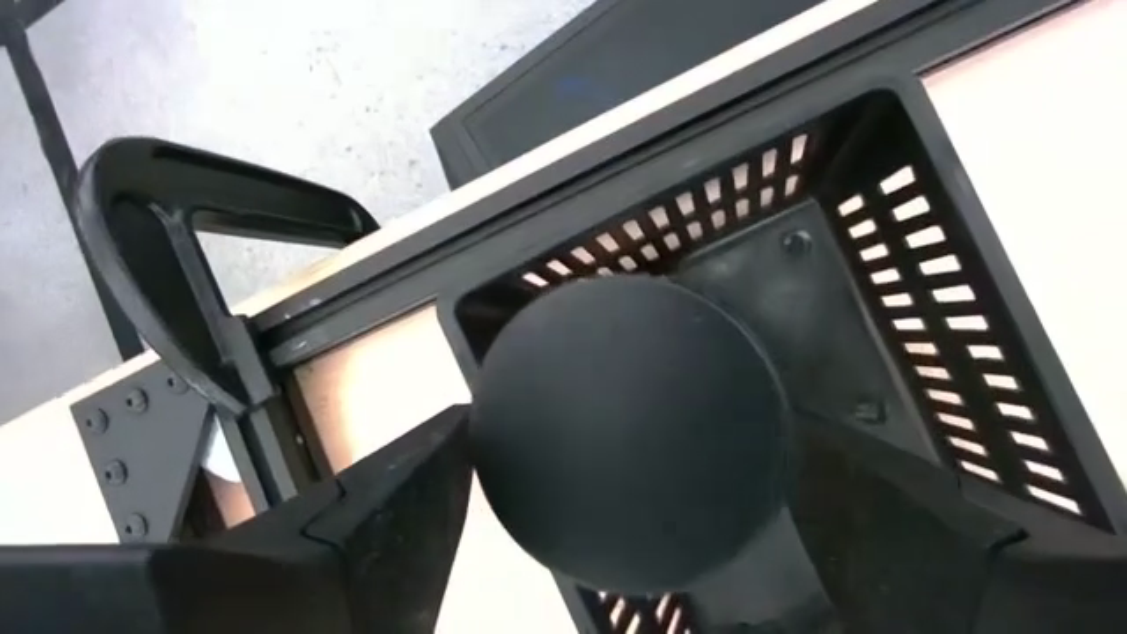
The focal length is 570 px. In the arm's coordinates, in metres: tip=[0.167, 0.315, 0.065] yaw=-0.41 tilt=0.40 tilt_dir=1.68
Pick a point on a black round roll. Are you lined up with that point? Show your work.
Black round roll: at (627, 420)
Spot straight below the gripper: (620, 422)
Offset right in the picture ~ 0.002 m
Offset up in the picture ~ 0.002 m
Picture right, in the arm's axes = (cos(yaw), sin(yaw)) = (cos(-0.41), sin(-0.41)) = (0.917, -0.399)
Picture up, in the arm's axes = (-sin(yaw), cos(yaw)) = (0.399, 0.917)
Move = offset right * picture right + offset up * picture up = 0.002 * (0.917, -0.399) + 0.002 * (0.399, 0.917) = (0.003, 0.001) m
New position = tip + move = (0.167, 0.315) + (0.003, 0.001) = (0.170, 0.316) m
Distance to move = sqrt(0.003**2 + 0.001**2) = 0.003 m
Lined up (within 0.02 m)? 0.003 < 0.02, so yes
